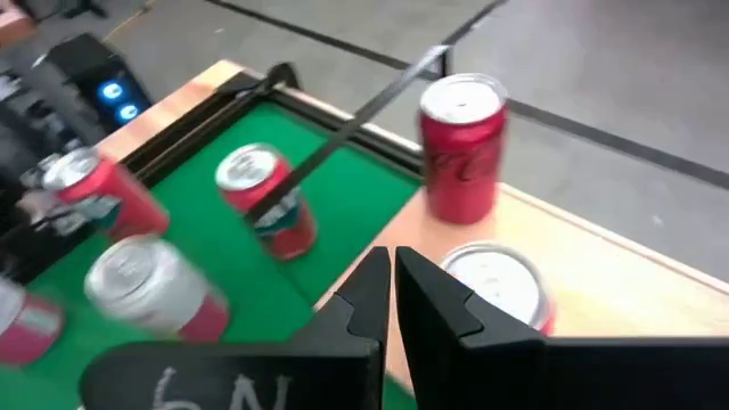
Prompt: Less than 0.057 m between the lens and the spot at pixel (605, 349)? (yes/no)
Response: yes

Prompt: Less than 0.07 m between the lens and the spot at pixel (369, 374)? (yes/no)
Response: yes

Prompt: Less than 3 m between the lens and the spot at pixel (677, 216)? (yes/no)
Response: yes

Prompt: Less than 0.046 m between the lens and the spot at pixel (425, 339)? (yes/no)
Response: no

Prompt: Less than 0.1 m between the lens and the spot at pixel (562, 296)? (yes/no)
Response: no

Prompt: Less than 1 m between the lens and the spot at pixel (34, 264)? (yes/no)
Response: yes

